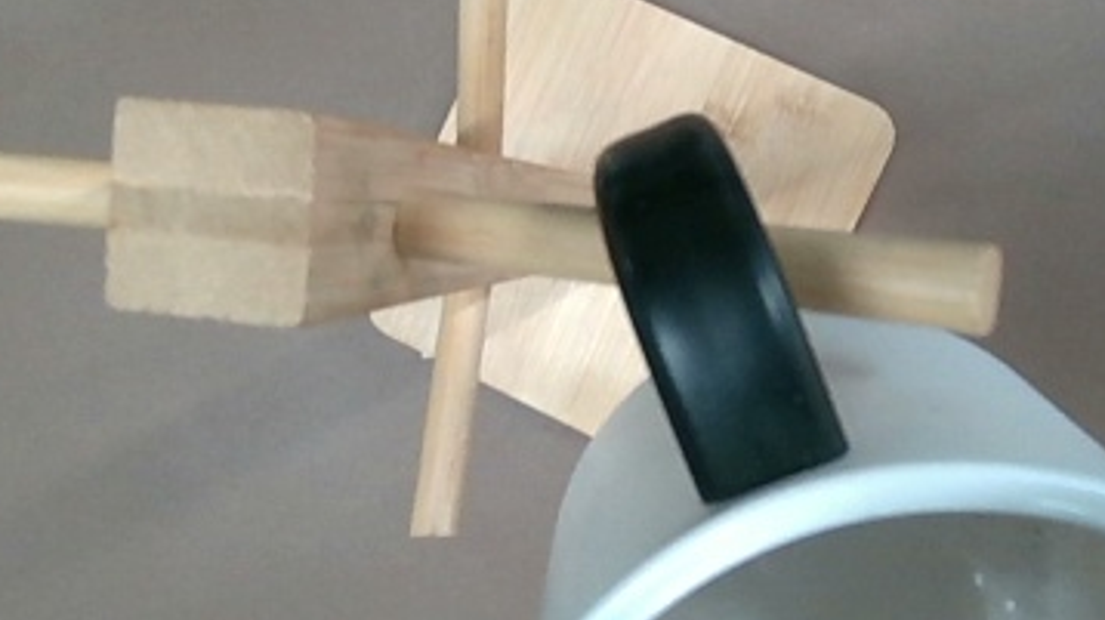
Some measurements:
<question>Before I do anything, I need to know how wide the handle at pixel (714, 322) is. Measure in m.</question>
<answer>0.015 m</answer>
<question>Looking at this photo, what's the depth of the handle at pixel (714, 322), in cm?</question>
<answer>11.4 cm</answer>
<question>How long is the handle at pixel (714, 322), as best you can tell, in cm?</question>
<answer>3.7 cm</answer>
